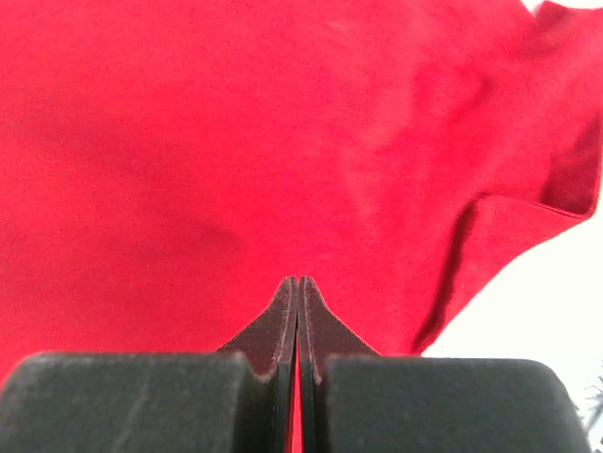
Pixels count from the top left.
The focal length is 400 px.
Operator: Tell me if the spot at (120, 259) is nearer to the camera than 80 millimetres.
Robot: No
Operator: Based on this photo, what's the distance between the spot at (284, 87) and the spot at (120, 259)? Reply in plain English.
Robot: Estimated: 110 millimetres.
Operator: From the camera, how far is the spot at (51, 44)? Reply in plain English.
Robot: Around 158 millimetres.
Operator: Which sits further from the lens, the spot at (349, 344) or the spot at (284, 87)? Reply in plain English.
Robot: That would be the spot at (284, 87).
